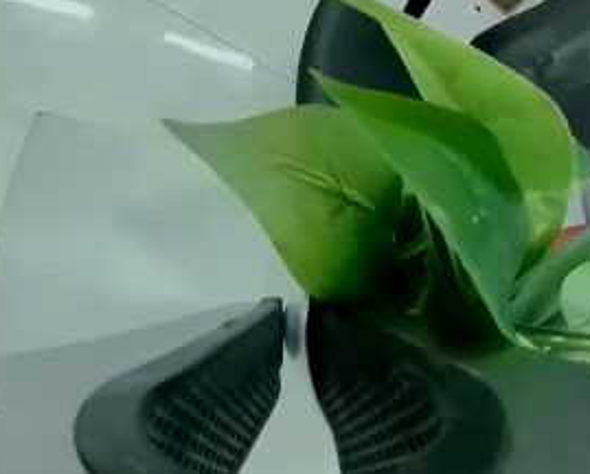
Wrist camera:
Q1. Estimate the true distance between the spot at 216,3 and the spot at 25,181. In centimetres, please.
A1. 123.5 cm

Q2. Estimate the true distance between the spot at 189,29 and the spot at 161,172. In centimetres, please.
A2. 111.9 cm

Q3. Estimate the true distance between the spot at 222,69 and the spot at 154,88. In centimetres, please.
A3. 24.9 cm

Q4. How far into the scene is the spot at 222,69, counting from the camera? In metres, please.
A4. 1.019 m

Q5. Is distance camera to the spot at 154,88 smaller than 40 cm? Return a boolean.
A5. False

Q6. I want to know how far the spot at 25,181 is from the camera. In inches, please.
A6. 5.9 in

